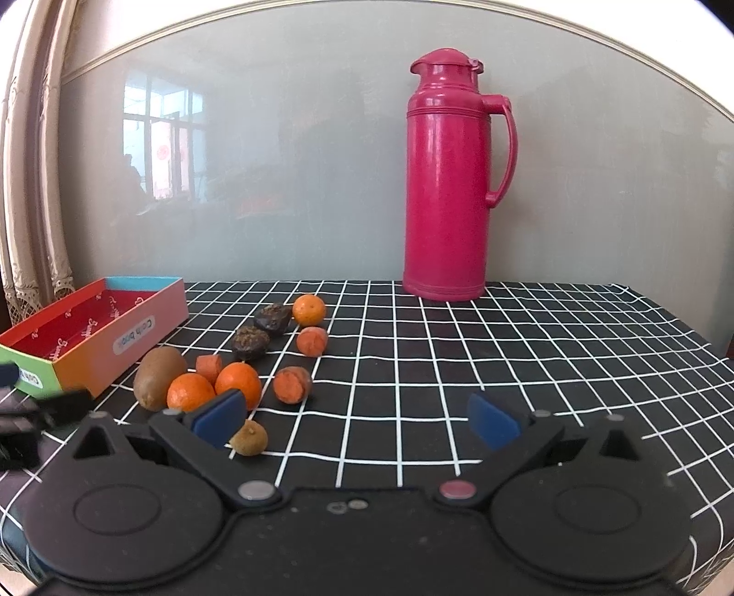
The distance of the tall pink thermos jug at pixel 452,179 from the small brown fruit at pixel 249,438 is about 39.9 centimeters.
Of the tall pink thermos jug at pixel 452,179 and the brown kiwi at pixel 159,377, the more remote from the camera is the tall pink thermos jug.
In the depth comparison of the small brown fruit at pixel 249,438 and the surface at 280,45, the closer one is the small brown fruit at pixel 249,438.
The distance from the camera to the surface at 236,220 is 57.5 centimeters.
